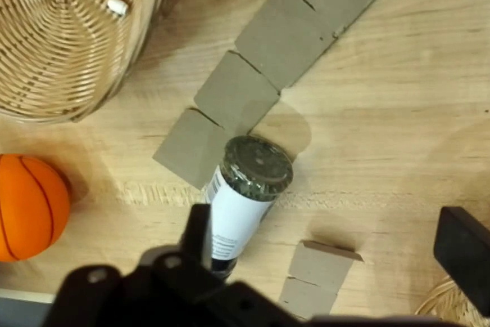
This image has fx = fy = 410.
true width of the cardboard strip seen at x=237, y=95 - 44 mm
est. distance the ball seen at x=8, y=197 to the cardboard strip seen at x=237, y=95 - 184 mm
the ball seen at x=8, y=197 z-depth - 302 mm
